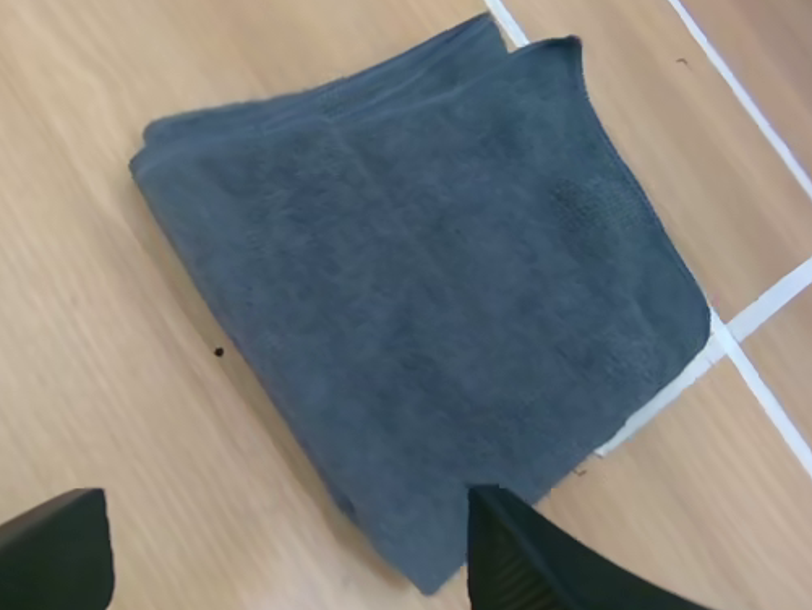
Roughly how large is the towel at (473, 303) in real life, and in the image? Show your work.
Physical size ≈ 17.2 cm
Edge pixels: (338, 81), (573, 468)
Size in the image = √((573 − 338)² + (468 − 81)²) = 453 px
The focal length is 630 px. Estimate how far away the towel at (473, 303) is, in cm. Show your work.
Distance = focal length × physical size ÷ size in the image = 630 × 17.2 ÷ 453 = 23.9 cm
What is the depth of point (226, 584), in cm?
18.8
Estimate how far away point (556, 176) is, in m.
0.27
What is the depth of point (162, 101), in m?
0.24
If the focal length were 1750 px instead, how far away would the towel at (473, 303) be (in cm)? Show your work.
Distance = focal length × physical size ÷ size in the image = 1750 × 17.2 ÷ 453 = 66.4 cm
